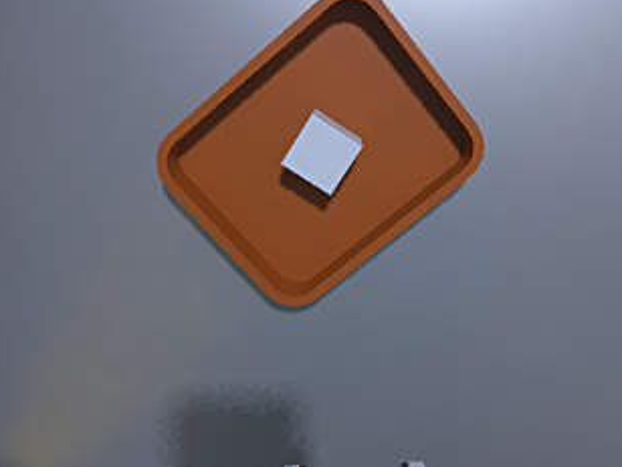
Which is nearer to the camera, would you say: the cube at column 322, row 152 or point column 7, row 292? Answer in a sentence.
Of the cube at column 322, row 152 and point column 7, row 292, the lower depth value goes to the cube at column 322, row 152.

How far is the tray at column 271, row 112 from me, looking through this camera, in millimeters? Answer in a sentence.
From the lens, the tray at column 271, row 112 is about 389 millimeters away.

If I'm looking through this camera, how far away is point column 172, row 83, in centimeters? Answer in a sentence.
The camera is separated from point column 172, row 83 by 39.2 centimeters.

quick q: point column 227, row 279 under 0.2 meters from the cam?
no

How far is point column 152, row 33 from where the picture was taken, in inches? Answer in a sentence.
Relative to the camera, point column 152, row 33 sits at a depth of 15.1 inches.

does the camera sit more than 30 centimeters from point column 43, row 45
yes

